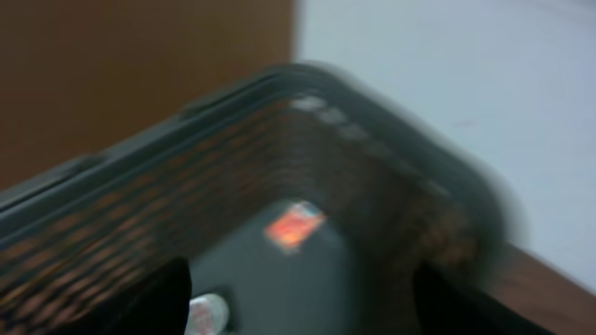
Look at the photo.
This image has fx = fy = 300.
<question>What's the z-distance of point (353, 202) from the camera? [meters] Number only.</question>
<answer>0.431</answer>
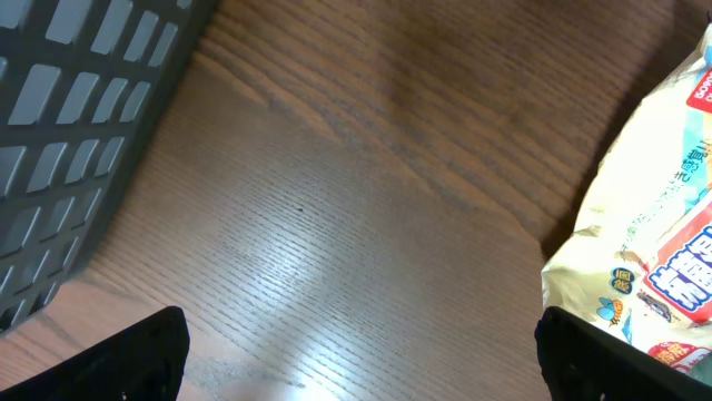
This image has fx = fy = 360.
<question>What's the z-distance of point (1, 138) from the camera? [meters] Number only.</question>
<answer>0.134</answer>
